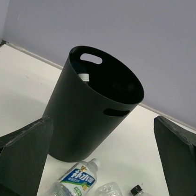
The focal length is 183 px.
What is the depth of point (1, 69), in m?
0.587
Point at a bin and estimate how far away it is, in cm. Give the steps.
Position in the image: (81, 119)
Edges: (57, 81), (110, 132)
Span in pixels = sqrt((110 - 57)^2 + (132 - 81)^2) = 74 px
Actual span: about 16.7 cm
Distance from the camera = focal length * actual span / span in pixels = 183 * 16.7 / 74 = 41.3 cm
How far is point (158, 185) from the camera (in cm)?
59.2
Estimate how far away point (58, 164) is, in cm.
46.3
